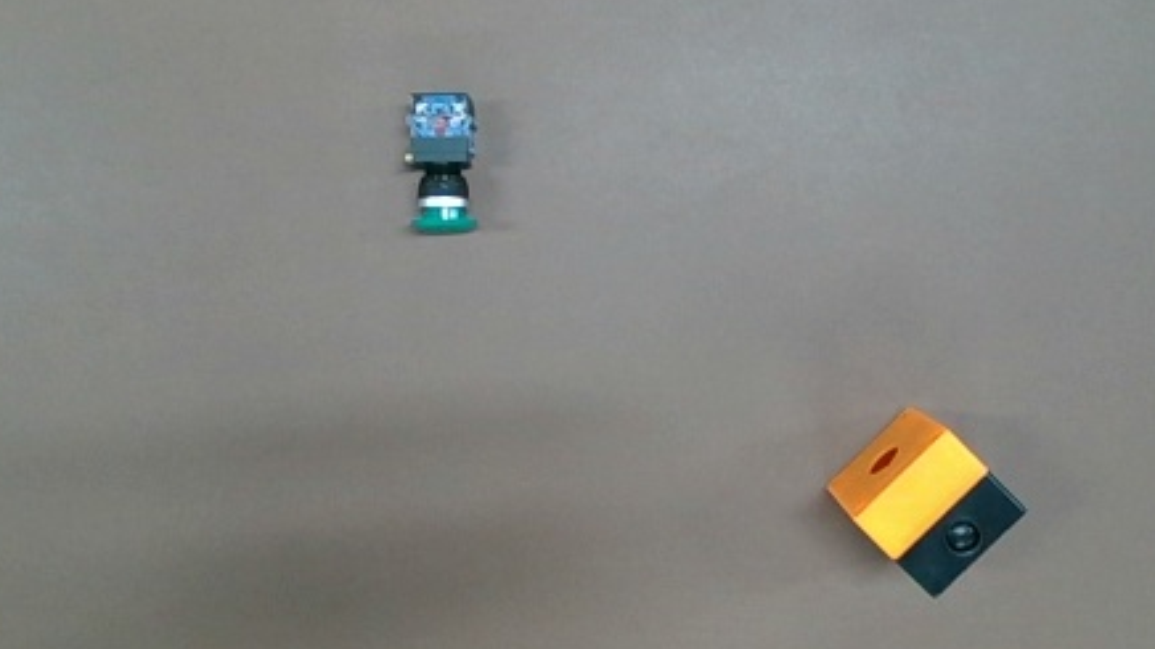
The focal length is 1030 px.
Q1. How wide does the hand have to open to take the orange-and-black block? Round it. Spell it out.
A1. nine centimetres

